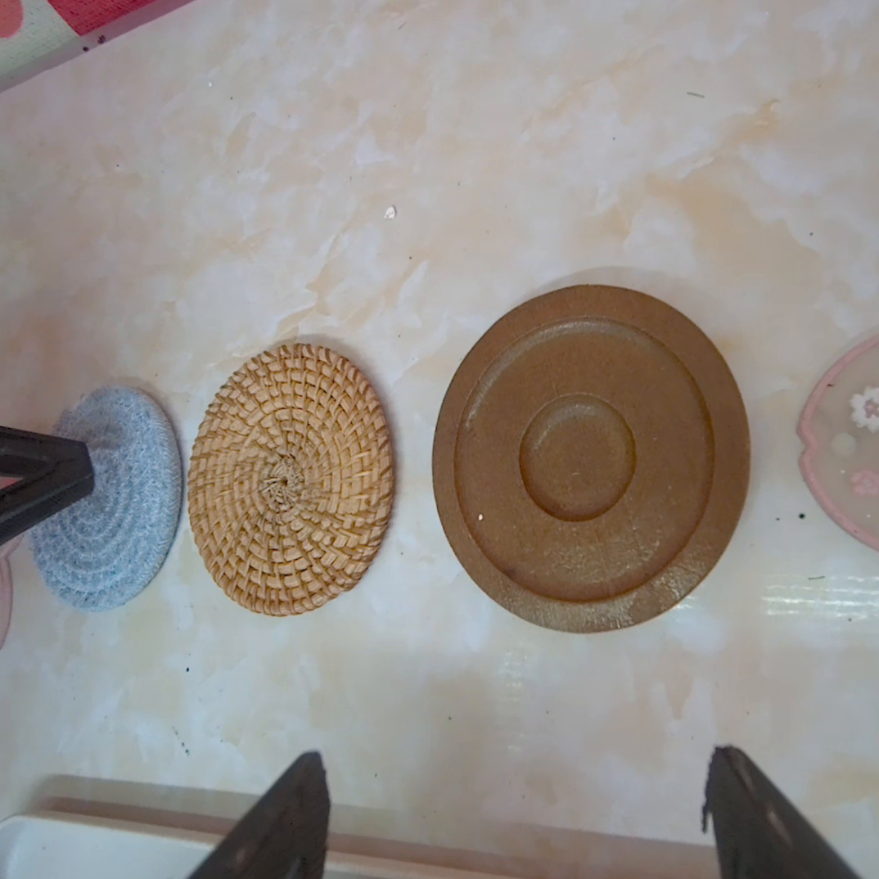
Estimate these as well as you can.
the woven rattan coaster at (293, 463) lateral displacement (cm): left 9.4
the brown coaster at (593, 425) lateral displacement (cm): right 2.7
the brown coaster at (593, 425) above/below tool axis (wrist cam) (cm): up 1.9
